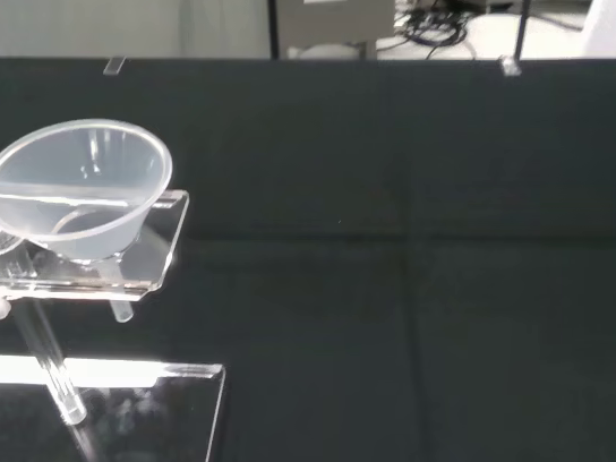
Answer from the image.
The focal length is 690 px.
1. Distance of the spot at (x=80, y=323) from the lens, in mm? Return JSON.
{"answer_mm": 561}
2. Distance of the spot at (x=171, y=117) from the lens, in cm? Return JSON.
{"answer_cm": 78.3}
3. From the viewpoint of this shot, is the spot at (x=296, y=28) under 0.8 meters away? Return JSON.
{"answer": false}
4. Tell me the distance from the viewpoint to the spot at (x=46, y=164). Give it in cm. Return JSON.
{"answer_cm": 36.4}
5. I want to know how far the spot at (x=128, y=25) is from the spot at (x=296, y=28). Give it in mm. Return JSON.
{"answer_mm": 716}
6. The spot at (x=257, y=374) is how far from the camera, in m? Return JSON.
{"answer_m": 0.521}
